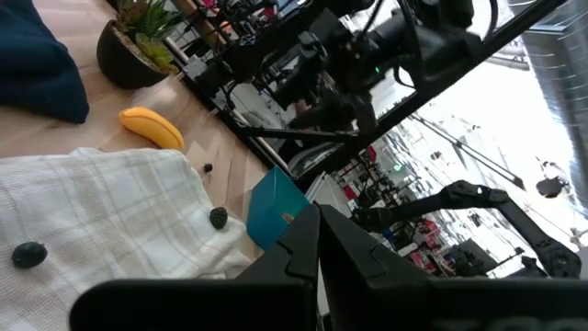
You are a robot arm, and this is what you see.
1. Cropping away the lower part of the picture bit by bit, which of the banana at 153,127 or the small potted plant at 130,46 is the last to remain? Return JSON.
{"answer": "the small potted plant"}
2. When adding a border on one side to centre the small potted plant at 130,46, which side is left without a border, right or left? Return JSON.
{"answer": "right"}
